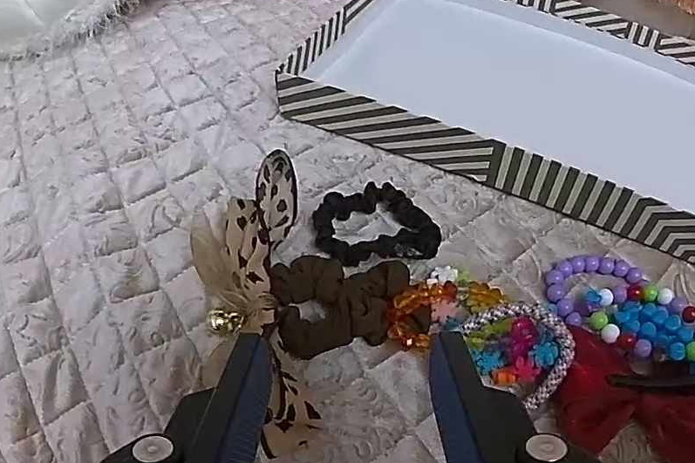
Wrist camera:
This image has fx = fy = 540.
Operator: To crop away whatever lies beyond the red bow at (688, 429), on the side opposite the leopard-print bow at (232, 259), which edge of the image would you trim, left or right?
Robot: Right
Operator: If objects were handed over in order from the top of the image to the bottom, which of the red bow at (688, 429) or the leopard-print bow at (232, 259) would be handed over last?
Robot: The red bow
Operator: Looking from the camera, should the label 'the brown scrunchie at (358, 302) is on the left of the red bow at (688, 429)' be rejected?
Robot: No
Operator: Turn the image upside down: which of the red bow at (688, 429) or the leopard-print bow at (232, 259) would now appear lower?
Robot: The leopard-print bow
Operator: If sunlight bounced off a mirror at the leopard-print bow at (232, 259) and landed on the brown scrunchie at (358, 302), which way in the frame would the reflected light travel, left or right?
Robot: Right
